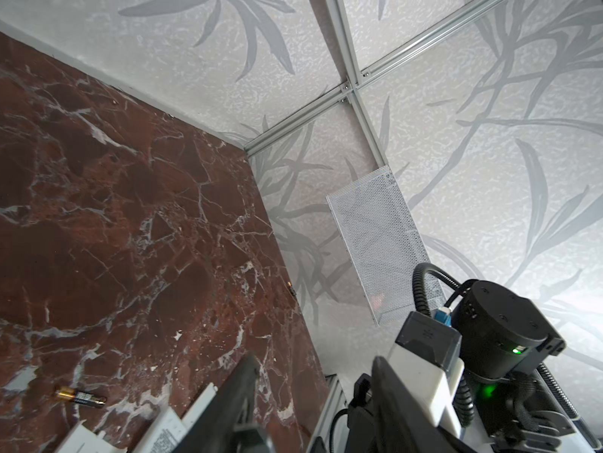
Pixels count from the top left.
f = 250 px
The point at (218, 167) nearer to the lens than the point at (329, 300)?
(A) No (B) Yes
(B)
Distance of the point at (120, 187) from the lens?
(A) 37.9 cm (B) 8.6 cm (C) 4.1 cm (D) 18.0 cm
(A)
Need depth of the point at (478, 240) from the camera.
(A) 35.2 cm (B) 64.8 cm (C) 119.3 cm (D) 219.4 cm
(B)
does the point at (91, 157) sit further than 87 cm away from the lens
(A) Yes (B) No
(B)
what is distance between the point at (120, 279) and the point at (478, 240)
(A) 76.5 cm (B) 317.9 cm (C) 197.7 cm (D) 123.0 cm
(A)
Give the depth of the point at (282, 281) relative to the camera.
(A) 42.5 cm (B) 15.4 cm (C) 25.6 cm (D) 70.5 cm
(D)
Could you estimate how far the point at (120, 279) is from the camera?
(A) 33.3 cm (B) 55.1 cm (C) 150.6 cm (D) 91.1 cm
(A)
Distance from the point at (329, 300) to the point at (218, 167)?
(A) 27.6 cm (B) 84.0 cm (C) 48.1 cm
(C)
